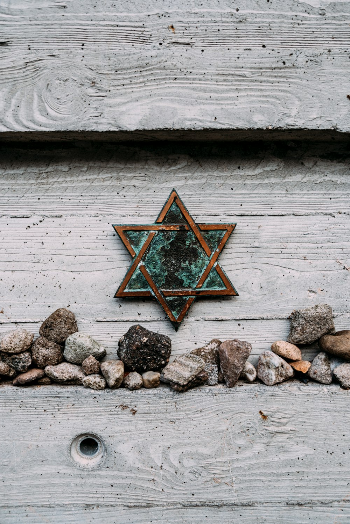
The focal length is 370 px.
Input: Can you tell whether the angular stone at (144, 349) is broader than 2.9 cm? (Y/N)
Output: Y
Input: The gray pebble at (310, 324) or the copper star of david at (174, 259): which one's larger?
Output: copper star of david
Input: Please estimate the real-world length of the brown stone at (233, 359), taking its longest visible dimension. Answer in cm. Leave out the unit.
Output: 6
